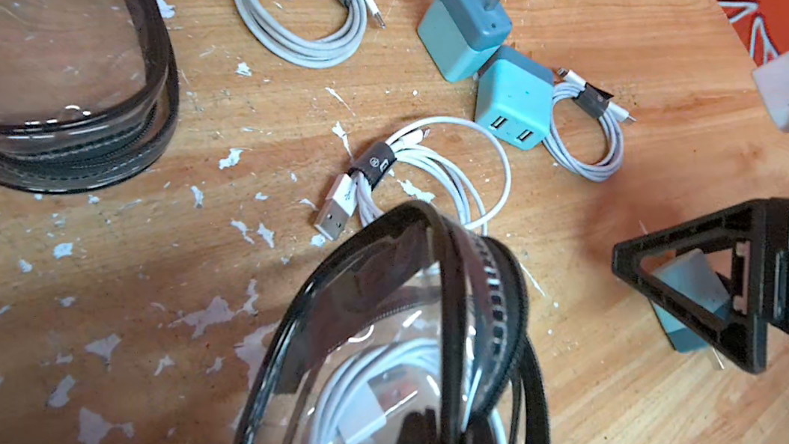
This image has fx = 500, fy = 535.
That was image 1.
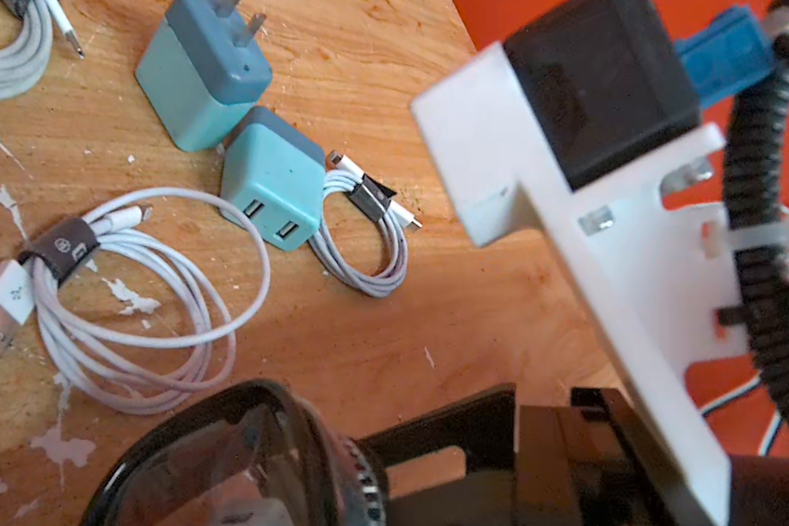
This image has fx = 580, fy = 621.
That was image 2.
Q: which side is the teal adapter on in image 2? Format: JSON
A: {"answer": "left"}
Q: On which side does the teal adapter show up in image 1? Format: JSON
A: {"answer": "right"}
